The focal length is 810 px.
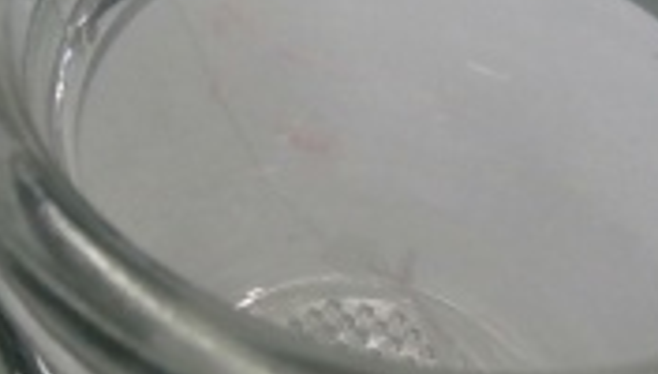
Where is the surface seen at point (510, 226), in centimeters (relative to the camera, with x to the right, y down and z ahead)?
(4.7, 1.0, 21.3)

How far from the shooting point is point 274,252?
200 millimetres

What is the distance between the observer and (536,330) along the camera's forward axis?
7.70 inches

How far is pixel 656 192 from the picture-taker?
21.9 cm

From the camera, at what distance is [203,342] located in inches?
2.61

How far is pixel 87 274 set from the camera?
0.230ft

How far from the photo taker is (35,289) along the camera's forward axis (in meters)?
0.070

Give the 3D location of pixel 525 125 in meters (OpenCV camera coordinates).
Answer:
(0.055, -0.017, 0.231)

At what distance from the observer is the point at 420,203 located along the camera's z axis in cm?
21.5

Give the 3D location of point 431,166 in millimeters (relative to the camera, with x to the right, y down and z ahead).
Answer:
(28, -6, 222)

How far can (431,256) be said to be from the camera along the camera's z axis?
0.674 ft

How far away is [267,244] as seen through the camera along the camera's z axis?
20.1cm
